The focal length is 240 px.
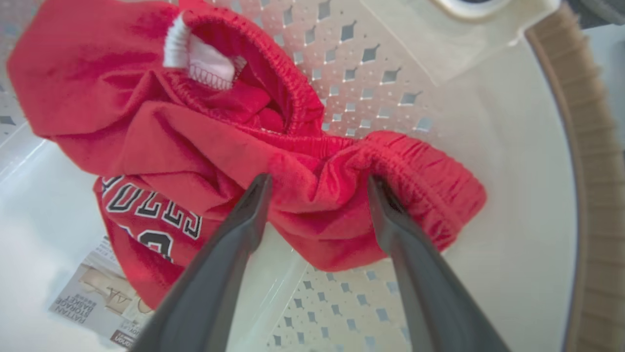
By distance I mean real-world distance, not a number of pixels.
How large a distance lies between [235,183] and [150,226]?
0.047 metres

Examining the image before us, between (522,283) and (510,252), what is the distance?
0.010 m

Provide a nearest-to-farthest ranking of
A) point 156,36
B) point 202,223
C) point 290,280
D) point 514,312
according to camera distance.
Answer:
1. point 514,312
2. point 156,36
3. point 202,223
4. point 290,280

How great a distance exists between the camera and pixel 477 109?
0.281ft

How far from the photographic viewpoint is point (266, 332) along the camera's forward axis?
6.22 inches

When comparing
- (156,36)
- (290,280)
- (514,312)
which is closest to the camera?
(514,312)

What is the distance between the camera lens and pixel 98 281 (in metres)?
0.136

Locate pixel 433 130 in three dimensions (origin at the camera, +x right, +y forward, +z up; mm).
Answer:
(52, 102, 17)

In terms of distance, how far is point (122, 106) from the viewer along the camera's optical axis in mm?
96

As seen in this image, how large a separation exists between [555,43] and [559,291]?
0.072 m

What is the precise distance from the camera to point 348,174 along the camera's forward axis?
0.342 feet

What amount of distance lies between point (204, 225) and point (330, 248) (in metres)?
0.069

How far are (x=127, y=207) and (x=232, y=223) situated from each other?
2.79 inches

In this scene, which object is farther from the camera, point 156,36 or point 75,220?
point 75,220

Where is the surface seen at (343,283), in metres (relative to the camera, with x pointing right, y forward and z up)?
(0.018, 0.137, -0.066)

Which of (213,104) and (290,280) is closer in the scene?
(213,104)

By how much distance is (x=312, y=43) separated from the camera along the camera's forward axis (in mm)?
109

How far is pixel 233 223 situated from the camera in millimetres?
77

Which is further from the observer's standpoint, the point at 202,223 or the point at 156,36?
the point at 202,223

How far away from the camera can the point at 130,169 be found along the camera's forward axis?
99mm

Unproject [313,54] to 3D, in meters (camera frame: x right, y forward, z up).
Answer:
(0.000, 0.113, 0.055)

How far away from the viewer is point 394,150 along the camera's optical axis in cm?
9.7

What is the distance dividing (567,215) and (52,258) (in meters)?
0.241
